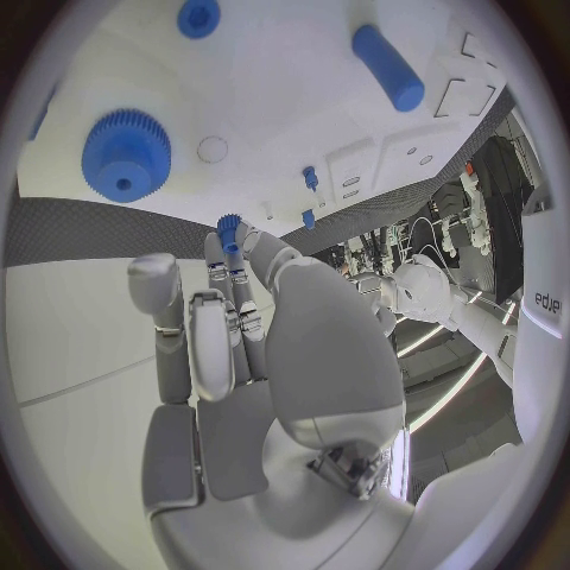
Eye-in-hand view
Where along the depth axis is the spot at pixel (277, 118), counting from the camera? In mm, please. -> 90 mm
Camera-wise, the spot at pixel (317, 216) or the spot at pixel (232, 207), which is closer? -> The spot at pixel (232, 207)
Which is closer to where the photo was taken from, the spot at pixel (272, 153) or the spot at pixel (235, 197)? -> The spot at pixel (272, 153)
